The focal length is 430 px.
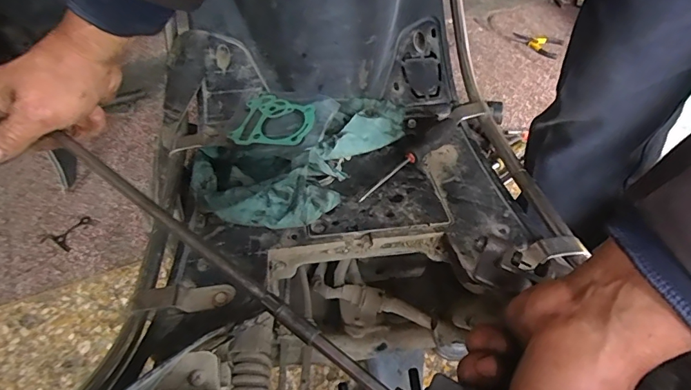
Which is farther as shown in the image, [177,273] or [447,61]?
[447,61]

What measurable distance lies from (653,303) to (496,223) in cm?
29.3

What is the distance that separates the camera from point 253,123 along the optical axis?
590mm

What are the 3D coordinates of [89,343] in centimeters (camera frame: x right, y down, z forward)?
(-42.0, 24.3, 70.8)

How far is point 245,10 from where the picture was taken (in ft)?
2.005

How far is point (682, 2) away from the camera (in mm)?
369

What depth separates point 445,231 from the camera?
1.575 feet

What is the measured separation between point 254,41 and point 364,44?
0.537 feet

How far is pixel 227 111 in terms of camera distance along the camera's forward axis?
0.616m

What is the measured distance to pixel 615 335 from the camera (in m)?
0.196

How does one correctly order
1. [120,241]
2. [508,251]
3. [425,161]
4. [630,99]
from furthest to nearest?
[120,241] > [425,161] > [630,99] > [508,251]

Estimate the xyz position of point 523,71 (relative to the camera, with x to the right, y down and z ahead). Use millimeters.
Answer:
(507, -352, 1234)

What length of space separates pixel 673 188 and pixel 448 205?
0.311 m

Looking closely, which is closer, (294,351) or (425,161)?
(294,351)

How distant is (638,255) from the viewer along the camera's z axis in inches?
7.84

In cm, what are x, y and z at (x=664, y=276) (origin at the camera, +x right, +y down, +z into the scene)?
(14.0, 3.5, 18.9)

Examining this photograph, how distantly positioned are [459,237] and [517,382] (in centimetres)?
26.7

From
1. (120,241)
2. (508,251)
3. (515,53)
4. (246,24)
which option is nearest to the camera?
(508,251)

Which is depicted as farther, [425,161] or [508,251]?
[425,161]

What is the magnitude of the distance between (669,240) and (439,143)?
15.09 inches

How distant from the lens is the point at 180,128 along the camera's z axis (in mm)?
600

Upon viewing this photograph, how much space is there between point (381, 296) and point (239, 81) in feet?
1.210

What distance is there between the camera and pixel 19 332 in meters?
0.715
